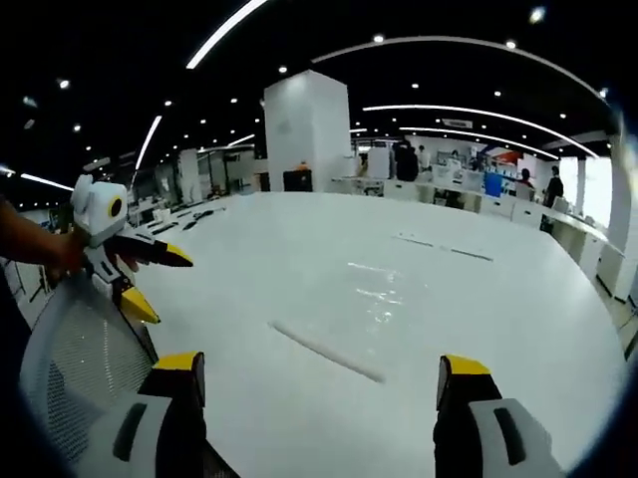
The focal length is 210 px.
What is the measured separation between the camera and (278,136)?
105.87 inches

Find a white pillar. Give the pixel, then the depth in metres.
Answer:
(303,129), 2.428 metres

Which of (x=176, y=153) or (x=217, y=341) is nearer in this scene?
(x=217, y=341)

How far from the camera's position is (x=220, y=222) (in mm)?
842

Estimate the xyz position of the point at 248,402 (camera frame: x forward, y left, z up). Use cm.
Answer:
(16.3, 7.1, -14.5)

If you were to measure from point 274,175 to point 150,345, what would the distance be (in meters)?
3.077

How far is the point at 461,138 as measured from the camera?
165.79 inches

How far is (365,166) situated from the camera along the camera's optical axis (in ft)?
7.941

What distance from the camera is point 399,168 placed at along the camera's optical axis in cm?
222.1

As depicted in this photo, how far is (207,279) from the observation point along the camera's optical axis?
1.298 ft

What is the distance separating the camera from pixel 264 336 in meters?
0.256

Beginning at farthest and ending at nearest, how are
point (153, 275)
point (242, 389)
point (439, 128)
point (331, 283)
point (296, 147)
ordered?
point (439, 128) → point (296, 147) → point (153, 275) → point (331, 283) → point (242, 389)

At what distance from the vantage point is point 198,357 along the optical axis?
84 millimetres

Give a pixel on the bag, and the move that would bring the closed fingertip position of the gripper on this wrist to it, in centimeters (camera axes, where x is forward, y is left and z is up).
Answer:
[374,304], offset (18.0, -7.1, -1.7)

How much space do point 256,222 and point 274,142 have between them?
2.565 meters

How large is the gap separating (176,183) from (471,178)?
640.2 cm

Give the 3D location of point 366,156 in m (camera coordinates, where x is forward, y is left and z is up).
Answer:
(2.334, -0.569, 1.229)

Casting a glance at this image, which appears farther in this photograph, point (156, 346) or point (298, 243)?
point (298, 243)

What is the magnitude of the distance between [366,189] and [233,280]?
289.6 cm
